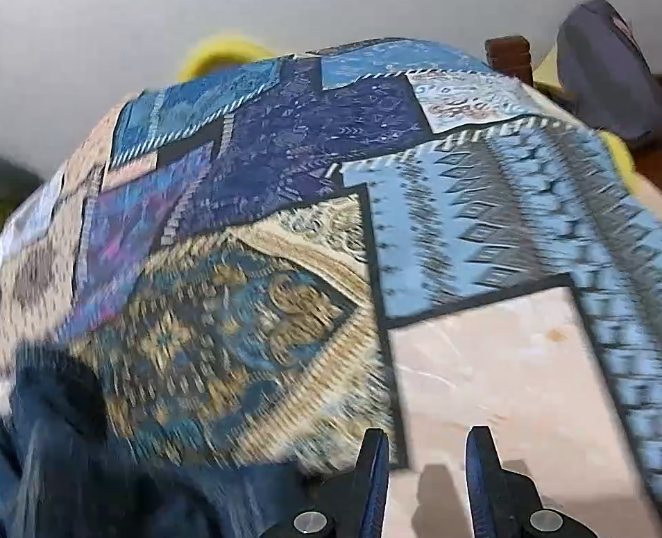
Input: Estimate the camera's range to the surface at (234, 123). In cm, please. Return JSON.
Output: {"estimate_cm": 46.5}
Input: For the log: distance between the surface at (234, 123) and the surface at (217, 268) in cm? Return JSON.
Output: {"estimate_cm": 26.9}
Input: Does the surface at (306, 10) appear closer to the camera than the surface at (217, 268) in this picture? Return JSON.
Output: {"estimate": false}
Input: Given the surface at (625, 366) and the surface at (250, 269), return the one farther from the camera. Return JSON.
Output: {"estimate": "surface at (250, 269)"}
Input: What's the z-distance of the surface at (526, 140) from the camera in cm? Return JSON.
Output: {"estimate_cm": 25.1}
